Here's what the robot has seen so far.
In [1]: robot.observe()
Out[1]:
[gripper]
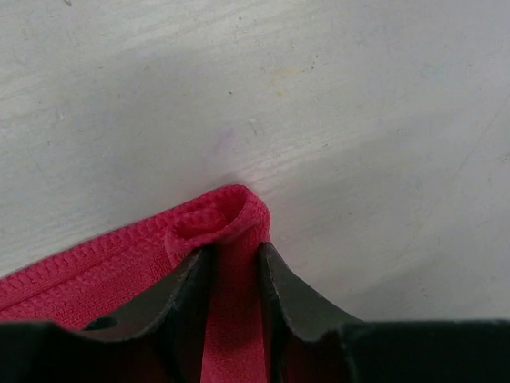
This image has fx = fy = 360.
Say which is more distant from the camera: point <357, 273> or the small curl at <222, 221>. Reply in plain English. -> Out of point <357, 273> and the small curl at <222, 221>, the one further from the camera is point <357, 273>.
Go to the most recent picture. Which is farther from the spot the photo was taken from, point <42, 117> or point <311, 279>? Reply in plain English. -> Of the two, point <42, 117> and point <311, 279>, the farther is point <311, 279>.
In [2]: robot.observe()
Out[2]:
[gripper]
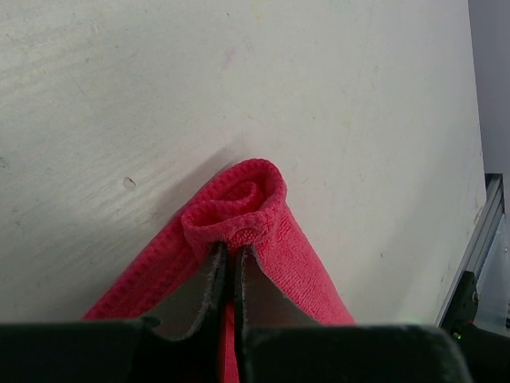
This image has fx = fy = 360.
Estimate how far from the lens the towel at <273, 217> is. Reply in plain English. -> Seen from the camera, the towel at <273, 217> lies at a depth of 14.3 cm.
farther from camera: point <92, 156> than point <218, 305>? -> yes
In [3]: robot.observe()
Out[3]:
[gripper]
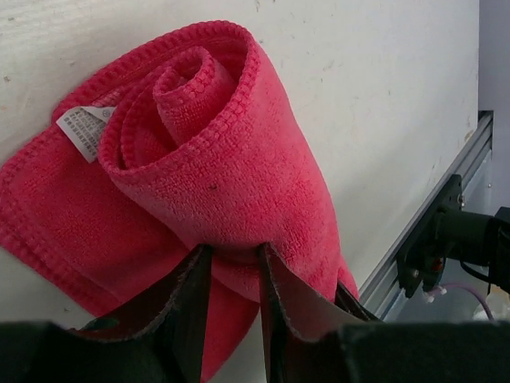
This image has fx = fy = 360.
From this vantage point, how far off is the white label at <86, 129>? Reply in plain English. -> The white label at <86, 129> has a depth from the camera of 13.4 cm.
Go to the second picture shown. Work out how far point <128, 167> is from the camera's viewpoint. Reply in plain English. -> The camera depth at point <128, 167> is 13.5 cm.
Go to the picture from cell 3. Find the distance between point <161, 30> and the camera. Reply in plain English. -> The estimated depth of point <161, 30> from the camera is 16.2 cm.
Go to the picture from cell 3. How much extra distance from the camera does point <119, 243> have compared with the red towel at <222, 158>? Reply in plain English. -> Behind the red towel at <222, 158>, at a greater camera distance, sits point <119, 243>, by 3.6 cm.
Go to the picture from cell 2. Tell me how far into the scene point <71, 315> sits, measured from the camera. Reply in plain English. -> Point <71, 315> lies at roughly 12.4 cm from the camera.
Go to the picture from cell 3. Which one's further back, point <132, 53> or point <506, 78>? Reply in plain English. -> Between point <132, 53> and point <506, 78>, the more distant from the lens is point <506, 78>.
